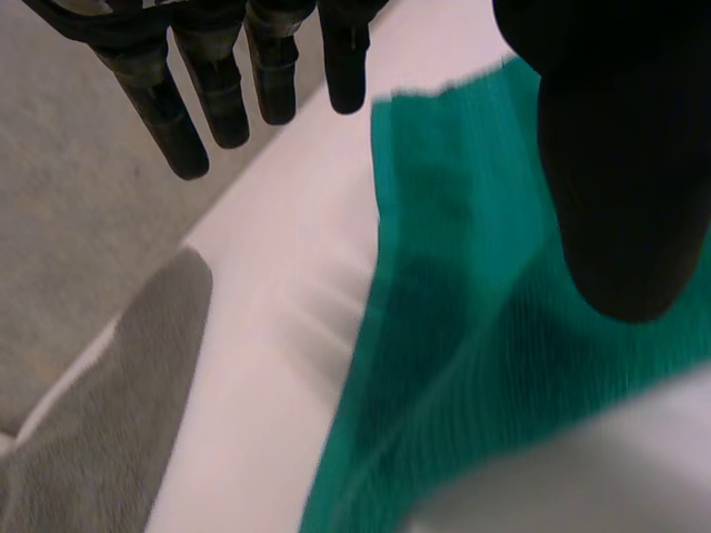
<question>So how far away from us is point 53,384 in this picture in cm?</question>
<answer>56.9 centimetres</answer>
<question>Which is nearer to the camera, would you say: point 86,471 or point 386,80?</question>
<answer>Point 86,471</answer>
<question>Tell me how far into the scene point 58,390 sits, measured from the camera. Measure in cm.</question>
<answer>54.6 centimetres</answer>
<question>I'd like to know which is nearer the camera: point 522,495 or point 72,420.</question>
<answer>Point 522,495</answer>
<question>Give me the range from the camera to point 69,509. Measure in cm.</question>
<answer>27.0 centimetres</answer>
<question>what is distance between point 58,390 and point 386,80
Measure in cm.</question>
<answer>55.2 centimetres</answer>
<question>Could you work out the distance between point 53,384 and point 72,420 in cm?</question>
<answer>31.5 centimetres</answer>
